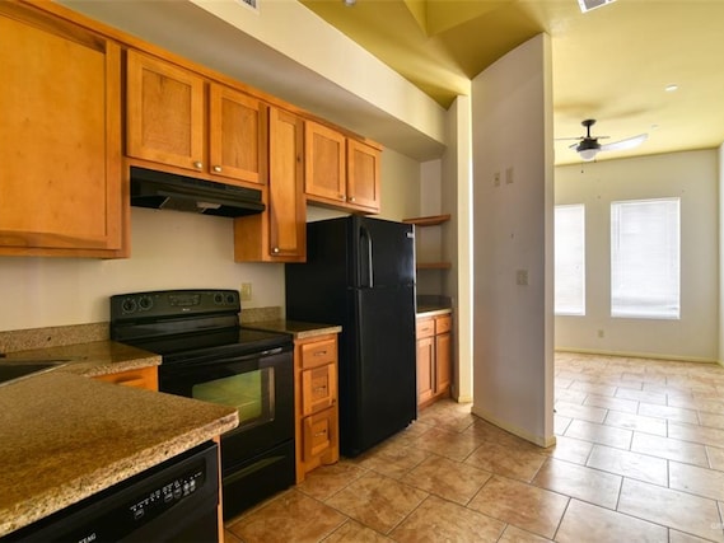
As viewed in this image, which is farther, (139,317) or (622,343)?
(622,343)

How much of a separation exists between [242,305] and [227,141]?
3.65 feet

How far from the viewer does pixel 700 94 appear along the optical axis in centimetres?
353

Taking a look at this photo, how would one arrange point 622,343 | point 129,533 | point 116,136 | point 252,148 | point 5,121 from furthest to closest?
1. point 622,343
2. point 252,148
3. point 116,136
4. point 5,121
5. point 129,533

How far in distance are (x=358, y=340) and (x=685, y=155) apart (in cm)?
552

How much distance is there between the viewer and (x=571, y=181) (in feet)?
18.9

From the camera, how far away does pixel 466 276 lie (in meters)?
3.78

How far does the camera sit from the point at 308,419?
95.3 inches

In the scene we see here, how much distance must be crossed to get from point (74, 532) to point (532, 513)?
2.10 m

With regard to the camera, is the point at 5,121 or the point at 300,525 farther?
the point at 300,525

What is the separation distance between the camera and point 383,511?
205 centimetres

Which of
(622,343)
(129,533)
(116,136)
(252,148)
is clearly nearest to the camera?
(129,533)

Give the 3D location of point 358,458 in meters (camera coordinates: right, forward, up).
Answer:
(-0.02, 2.66, -1.31)

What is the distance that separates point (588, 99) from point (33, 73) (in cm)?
427

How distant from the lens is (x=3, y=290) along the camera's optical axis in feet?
5.89

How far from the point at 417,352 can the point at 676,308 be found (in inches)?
171

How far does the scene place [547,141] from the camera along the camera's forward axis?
2.72 m

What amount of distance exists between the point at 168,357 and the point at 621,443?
311 centimetres

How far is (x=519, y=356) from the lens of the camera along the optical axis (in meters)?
2.94

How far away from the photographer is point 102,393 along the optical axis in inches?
42.1

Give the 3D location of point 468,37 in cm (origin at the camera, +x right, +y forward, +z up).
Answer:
(80, 279, 173)

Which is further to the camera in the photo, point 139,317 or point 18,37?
point 139,317

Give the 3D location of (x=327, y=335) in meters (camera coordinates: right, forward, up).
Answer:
(-0.22, 2.54, -0.42)
